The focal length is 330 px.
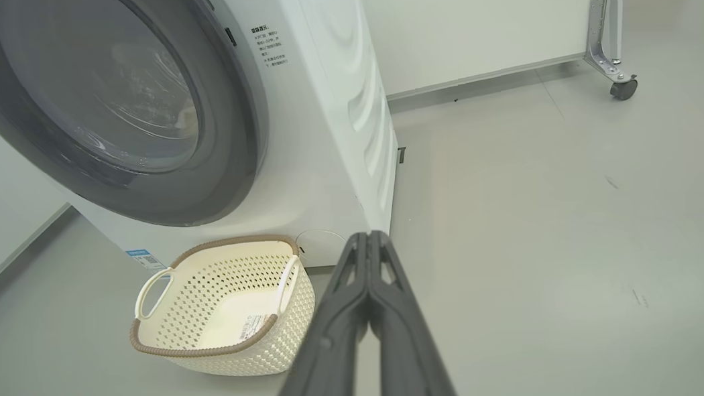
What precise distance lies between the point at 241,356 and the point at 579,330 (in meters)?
0.494

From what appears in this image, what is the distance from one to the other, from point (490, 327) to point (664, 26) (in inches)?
51.78

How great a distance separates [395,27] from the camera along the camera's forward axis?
0.961 m

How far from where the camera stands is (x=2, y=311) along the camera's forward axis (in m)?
1.039

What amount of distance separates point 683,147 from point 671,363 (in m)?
0.512

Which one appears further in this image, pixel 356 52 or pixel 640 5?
pixel 640 5

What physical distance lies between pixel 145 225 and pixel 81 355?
37.9cm

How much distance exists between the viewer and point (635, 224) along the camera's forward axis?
56.4 cm

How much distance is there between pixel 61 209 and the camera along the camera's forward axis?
4.468 feet

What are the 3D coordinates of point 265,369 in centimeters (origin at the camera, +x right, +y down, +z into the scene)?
(-13.4, 26.8, 52.4)

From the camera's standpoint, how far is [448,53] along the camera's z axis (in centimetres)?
99.1

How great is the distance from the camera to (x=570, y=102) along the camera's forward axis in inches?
35.44

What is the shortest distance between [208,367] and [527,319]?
0.502 m

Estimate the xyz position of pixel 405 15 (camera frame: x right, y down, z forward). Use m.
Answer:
(0.154, -0.522, 0.939)

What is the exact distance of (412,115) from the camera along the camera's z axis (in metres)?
1.133

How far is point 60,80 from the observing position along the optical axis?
538mm

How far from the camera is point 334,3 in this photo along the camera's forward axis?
535 mm

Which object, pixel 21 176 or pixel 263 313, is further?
pixel 21 176

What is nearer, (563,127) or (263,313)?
(263,313)

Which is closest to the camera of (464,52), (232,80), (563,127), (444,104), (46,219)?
(232,80)

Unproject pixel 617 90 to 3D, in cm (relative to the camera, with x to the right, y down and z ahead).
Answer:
(70.7, -28.8, 83.1)

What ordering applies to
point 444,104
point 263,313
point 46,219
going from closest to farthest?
point 263,313 → point 444,104 → point 46,219

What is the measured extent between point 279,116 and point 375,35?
657mm
